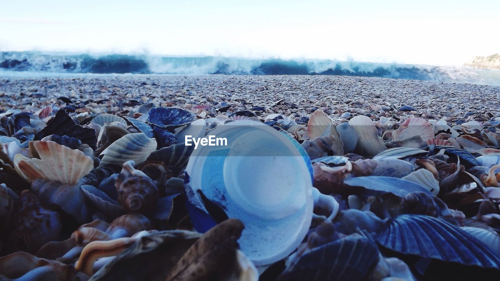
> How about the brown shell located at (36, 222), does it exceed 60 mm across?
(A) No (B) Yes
A
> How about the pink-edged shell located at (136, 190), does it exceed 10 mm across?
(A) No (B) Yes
B
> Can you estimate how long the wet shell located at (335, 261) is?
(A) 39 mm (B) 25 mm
A
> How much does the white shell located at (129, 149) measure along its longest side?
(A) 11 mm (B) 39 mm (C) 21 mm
B
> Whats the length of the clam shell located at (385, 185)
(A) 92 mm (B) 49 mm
B
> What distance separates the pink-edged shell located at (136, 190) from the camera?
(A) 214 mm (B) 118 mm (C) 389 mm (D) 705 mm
A
